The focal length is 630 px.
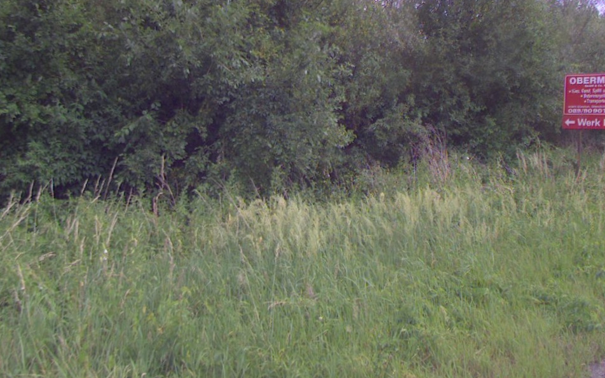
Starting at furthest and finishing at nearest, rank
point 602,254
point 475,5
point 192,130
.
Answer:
point 475,5 → point 192,130 → point 602,254

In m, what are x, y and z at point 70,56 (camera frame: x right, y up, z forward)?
(-4.38, 2.39, 11.41)

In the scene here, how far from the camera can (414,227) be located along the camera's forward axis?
6656 millimetres

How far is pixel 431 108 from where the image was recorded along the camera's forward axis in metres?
16.4

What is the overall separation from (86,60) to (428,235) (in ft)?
22.8

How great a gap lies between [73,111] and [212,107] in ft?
8.08

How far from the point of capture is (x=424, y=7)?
1830cm

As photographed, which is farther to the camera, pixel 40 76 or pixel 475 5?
pixel 475 5

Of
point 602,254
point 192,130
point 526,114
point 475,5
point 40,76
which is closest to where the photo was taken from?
point 602,254

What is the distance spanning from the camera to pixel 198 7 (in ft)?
34.4

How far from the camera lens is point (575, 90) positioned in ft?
42.3

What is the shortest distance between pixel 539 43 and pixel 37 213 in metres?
12.9

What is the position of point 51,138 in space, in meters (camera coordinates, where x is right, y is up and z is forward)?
(-4.19, 0.81, 10.21)

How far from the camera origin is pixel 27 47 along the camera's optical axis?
9.83 meters

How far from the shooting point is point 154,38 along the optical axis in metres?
10.0

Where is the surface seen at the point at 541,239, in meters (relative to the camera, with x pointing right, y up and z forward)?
(2.82, -0.57, 7.86)

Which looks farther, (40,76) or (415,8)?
(415,8)

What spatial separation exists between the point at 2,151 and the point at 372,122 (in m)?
9.46

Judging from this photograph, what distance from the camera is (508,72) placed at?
1667 centimetres

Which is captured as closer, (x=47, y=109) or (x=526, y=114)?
(x=47, y=109)

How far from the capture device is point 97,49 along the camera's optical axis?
11.0m

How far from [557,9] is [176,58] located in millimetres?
13152

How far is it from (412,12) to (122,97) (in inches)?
432
